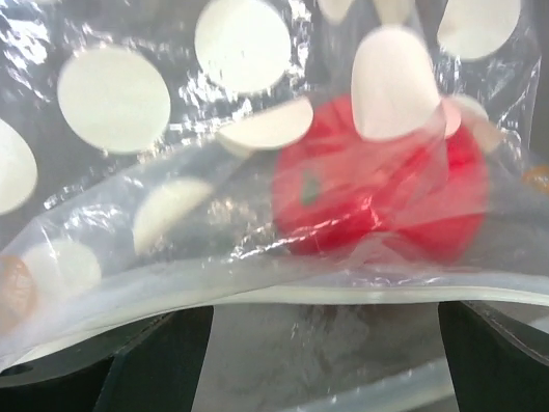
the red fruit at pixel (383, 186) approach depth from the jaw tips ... 15 mm.
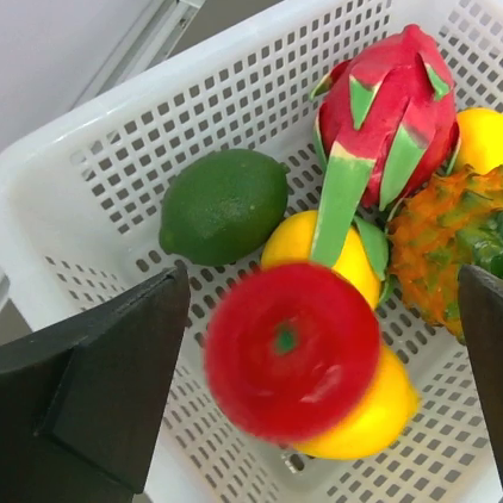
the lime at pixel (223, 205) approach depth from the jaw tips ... 99 mm.
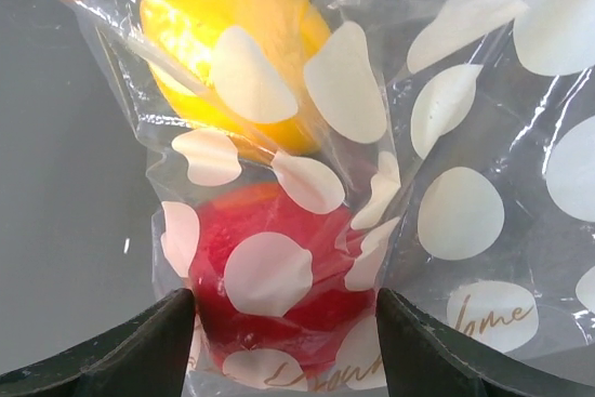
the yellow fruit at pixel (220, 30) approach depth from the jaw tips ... 58 mm.
